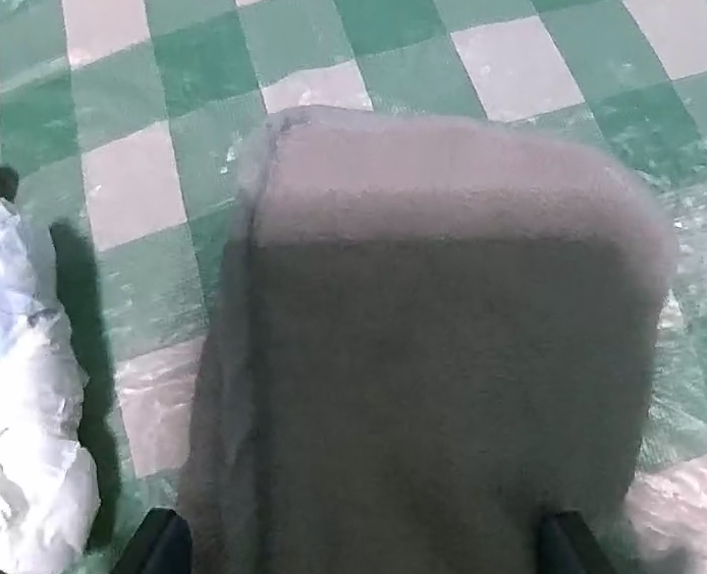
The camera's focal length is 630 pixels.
**Question:** Along the viewing direction, how far away is the grey fleece sock near (422, 368)? Tell me briefly.
**Answer:** 13.9 cm, roughly.

**Question:** the depth at point (287, 482)? Tell me briefly.
**Answer:** It's about 13.3 cm away.

**Question:** Is point (140, 543) less than 6 cm away from where the picture was taken?
**Answer:** Nope

